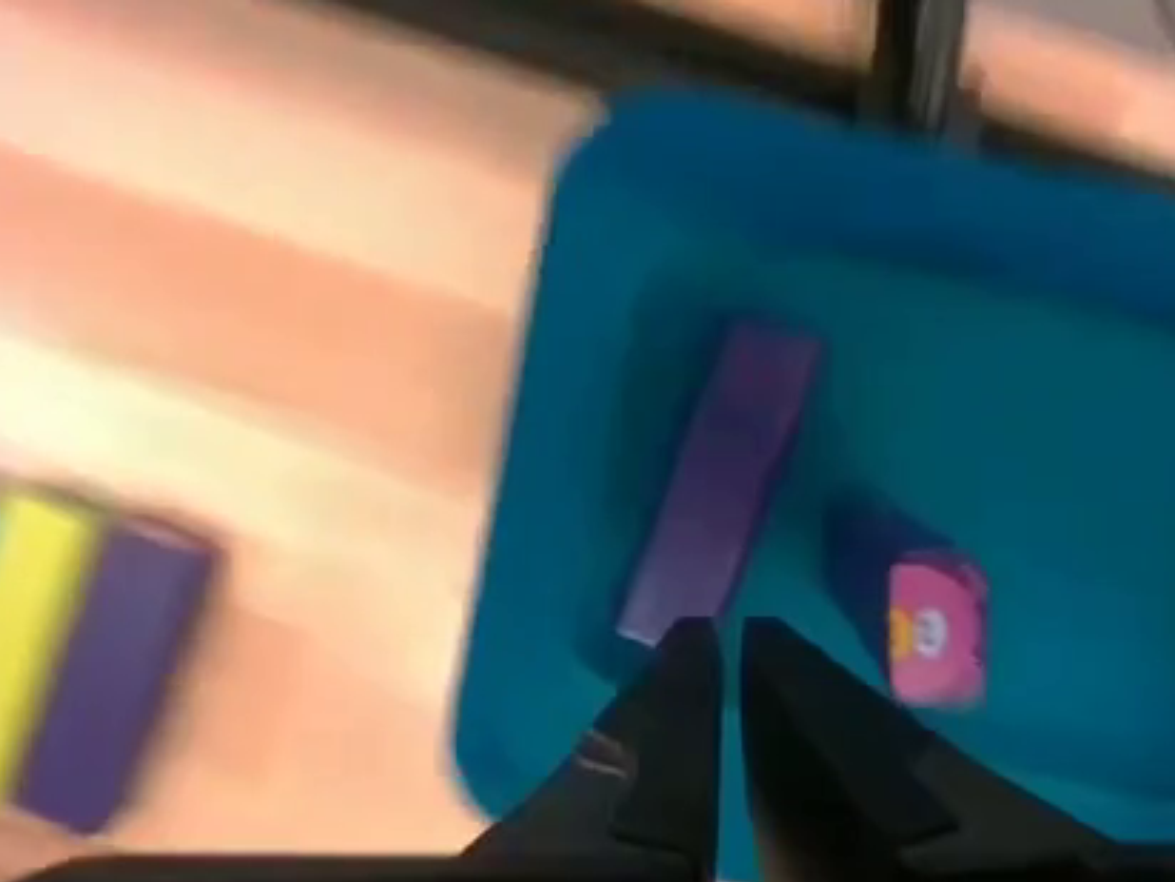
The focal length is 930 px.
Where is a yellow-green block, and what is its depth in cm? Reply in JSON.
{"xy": [38, 555], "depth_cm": 21.3}
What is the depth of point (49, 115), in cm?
21.5
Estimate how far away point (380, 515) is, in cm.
22.3
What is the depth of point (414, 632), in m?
0.225
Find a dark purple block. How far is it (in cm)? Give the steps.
Pixel: (158, 560)
Endpoints: (60, 824), (169, 527)
Apparent span = √((169 − 60)² + (824 − 527)²) = 316 px
Real span ≈ 7.8 cm
Depth = focal length × real span / apparent span = 930 × 7.8 / 316 = 23.0 cm
